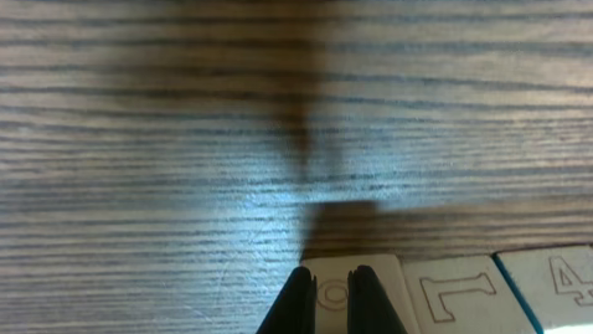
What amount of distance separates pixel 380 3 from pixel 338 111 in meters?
0.027

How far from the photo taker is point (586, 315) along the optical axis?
9.9 cm

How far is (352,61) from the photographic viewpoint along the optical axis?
94 millimetres

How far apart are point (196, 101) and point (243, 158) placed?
19 mm

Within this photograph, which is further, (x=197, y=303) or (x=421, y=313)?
(x=197, y=303)

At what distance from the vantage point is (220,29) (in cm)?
9.1

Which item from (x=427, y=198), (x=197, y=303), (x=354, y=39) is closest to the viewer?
(x=354, y=39)

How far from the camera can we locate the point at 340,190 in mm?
112

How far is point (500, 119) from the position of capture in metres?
0.101

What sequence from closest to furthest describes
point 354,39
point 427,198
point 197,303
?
point 354,39, point 427,198, point 197,303

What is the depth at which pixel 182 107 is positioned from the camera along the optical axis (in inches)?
3.95

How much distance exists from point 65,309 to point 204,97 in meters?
0.087

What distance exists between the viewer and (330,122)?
10.2cm

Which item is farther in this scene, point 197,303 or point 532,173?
point 197,303

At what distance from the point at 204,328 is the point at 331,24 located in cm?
10.6

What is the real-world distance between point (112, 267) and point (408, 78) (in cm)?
10.1

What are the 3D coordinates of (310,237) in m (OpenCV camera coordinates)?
(0.004, 0.021, 0.120)

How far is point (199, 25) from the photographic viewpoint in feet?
0.296

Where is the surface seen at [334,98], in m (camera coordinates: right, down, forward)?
(0.009, -0.017, 0.099)

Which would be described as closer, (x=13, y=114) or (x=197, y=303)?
(x=13, y=114)

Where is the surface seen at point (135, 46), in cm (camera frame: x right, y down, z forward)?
(-3.6, -2.7, 9.3)

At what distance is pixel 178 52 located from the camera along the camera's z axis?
93mm
